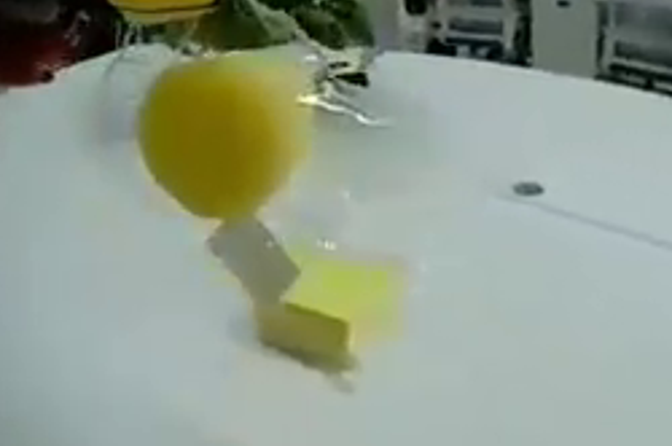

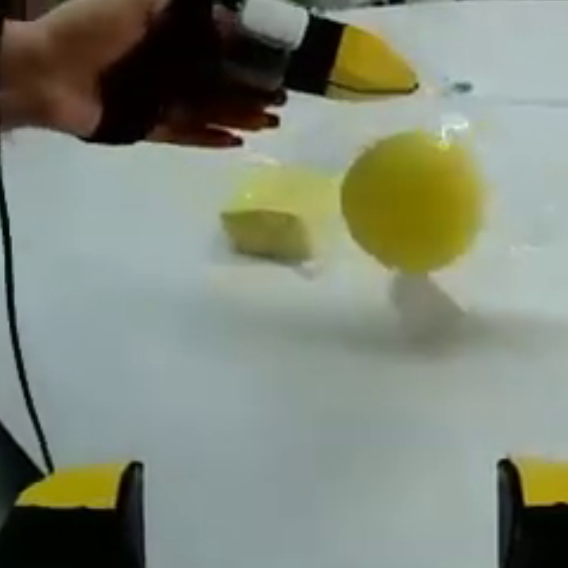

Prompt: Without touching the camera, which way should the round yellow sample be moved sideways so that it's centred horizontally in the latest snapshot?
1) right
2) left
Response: 2)

